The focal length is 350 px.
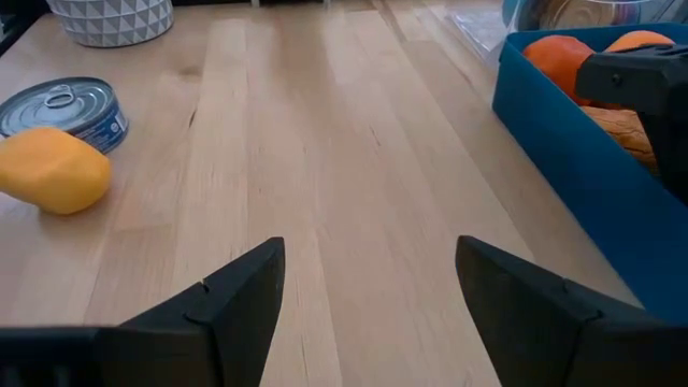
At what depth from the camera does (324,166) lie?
0.941 ft

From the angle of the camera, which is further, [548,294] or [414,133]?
[414,133]

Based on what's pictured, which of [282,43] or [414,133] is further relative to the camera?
[282,43]

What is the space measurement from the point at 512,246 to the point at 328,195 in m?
0.133

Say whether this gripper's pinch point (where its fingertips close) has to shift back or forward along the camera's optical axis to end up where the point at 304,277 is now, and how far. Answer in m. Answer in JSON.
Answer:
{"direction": "forward", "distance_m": 0.109}

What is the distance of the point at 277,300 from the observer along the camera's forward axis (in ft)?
0.315

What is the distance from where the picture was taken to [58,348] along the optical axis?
0.035 metres

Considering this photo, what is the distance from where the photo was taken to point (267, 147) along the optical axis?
0.302m

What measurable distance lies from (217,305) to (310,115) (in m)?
0.286

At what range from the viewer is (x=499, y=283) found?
0.083 metres

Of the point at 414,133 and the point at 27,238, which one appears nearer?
the point at 27,238

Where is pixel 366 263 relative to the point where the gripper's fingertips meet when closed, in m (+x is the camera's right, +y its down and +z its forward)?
(0.005, 0.028, 0.117)

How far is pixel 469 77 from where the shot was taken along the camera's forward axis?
38.3cm

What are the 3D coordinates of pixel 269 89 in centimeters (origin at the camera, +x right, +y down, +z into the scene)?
(-7.5, -10.6, 36.2)

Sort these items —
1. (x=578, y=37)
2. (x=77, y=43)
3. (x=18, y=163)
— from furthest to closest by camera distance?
1. (x=77, y=43)
2. (x=578, y=37)
3. (x=18, y=163)

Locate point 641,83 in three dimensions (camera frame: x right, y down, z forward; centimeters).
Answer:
(15.1, -5.4, 17.5)

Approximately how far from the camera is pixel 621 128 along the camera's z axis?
0.238 metres

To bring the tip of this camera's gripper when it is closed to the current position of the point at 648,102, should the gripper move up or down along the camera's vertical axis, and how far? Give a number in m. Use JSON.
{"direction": "up", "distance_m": 0.063}

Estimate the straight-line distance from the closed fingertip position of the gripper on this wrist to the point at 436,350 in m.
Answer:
0.113

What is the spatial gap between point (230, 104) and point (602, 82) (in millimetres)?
297

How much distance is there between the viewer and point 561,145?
0.253m

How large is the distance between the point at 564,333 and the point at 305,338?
0.506 ft

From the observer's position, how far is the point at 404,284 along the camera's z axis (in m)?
0.216

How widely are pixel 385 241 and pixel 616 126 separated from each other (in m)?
0.178

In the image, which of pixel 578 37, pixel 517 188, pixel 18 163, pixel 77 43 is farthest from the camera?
pixel 77 43

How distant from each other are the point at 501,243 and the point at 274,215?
0.159 m

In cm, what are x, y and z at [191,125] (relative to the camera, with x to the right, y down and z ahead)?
(-13.9, -6.1, 32.2)
